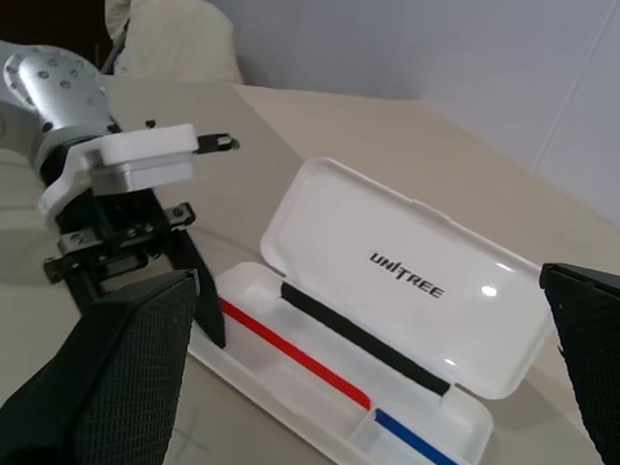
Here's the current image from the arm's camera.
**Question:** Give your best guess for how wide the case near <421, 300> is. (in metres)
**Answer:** 0.186 metres, roughly.

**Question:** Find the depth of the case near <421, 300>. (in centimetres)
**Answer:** About 31.1 centimetres from the camera.

